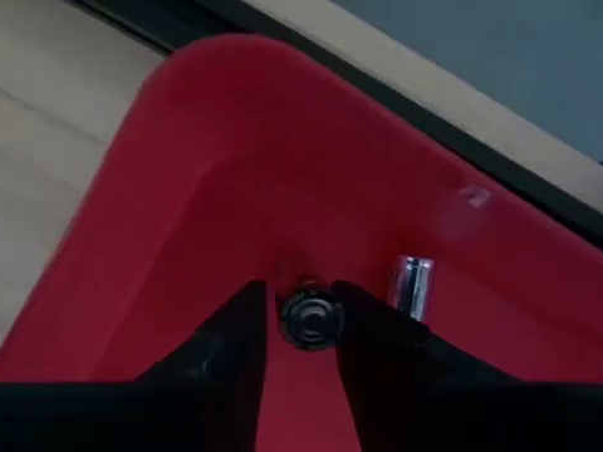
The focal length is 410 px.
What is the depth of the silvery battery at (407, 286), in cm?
13.7
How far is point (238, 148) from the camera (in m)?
0.131
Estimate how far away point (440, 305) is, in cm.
14.0
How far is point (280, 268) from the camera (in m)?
0.137
